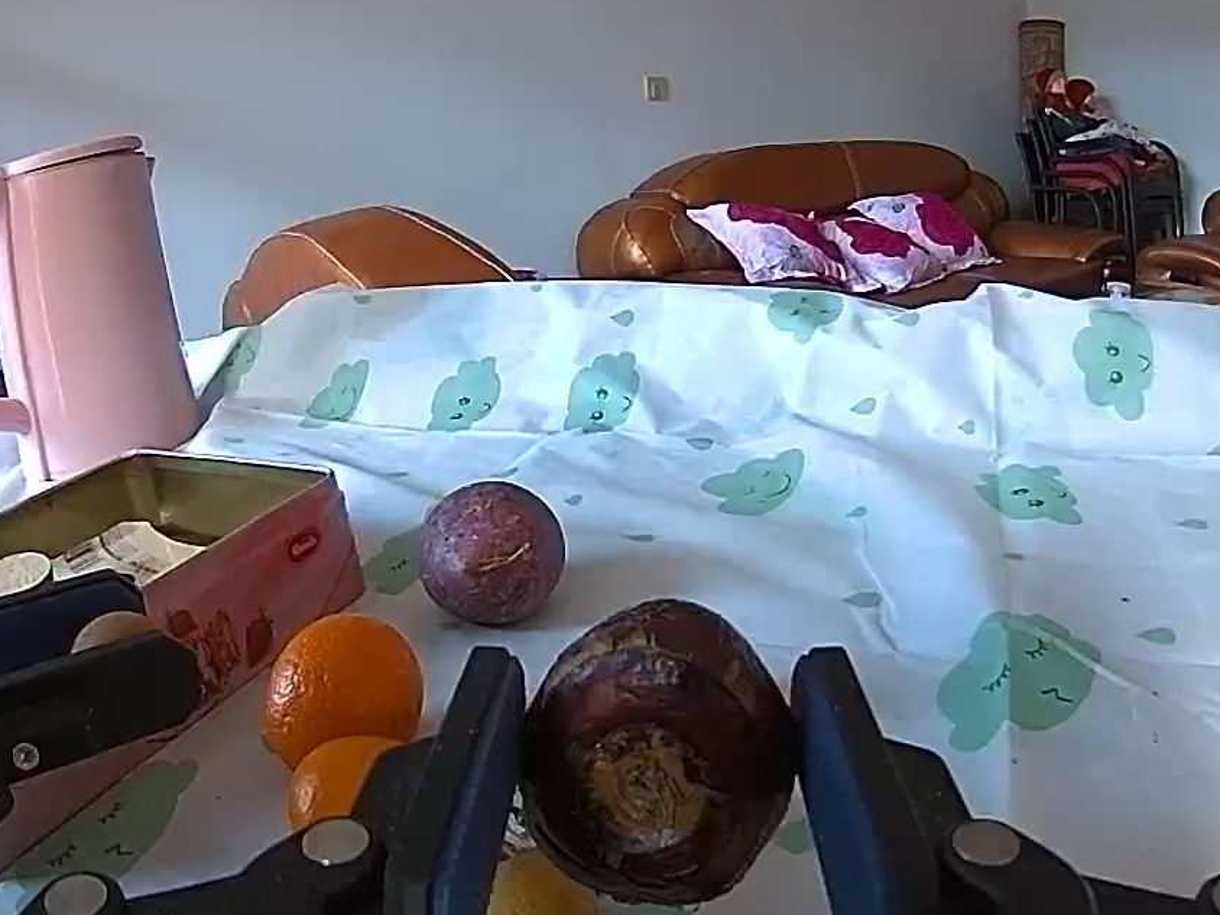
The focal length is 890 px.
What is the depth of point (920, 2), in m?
3.68
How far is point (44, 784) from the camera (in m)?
0.20
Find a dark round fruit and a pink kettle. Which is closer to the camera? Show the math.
Dark round fruit: pixel (492, 541), depth ≈ 28.3 cm
Pink kettle: pixel (90, 338), depth ≈ 48.9 cm
Compare the depths: 28.3 < 48.9
Answer: dark round fruit
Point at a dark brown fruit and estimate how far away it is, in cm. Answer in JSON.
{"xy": [659, 743], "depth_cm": 10.6}
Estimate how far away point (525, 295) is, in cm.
57.3
